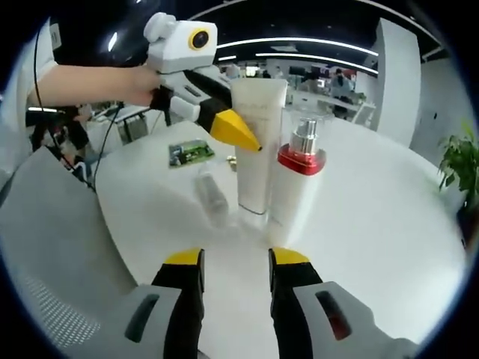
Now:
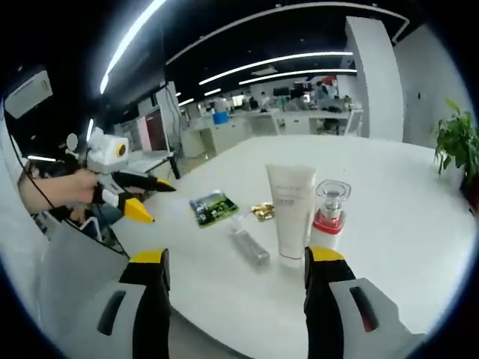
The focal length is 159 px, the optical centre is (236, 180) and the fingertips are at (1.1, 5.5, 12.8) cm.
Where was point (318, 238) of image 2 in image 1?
[284, 180]
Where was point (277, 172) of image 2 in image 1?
[241, 86]
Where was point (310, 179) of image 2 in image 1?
[279, 95]
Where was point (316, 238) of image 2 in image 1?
[281, 181]
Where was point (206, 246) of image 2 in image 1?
[169, 186]
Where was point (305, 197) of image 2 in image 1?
[271, 117]
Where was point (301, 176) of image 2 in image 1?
[268, 89]
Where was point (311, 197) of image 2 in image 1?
[278, 119]
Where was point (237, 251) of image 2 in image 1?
[196, 195]
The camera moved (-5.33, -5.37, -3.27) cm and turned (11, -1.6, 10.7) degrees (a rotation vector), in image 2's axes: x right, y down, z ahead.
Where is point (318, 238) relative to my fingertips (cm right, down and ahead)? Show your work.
Match in image 1: (284, 180)
Lens distortion: too large to triangulate
Depth ~ 16.3 cm
Right of the camera ~ 9.8 cm
Down from the camera ~ 6.9 cm
Offset = (right, down, depth) - fingertips = (9.8, 6.9, 16.3) - (1.1, 5.5, 12.8) = (8.7, 1.4, 3.5) cm
Between the fingers? no
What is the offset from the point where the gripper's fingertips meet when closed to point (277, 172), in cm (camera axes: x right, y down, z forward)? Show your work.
Match in image 1: (241, 86)
Lens distortion: too large to triangulate
Depth ~ 18.1 cm
Right of the camera = (x - centre x) * depth / focal length = (277 - 236) * 18.1 / 159 = 4.7 cm
Down from the camera = (y - centre y) * depth / focal length = (172 - 180) * 18.1 / 159 = -0.9 cm
Offset = (right, down, depth) - fingertips = (4.7, -0.9, 18.1) - (1.1, 5.5, 12.8) = (3.6, -6.4, 5.3) cm
Between the fingers? no
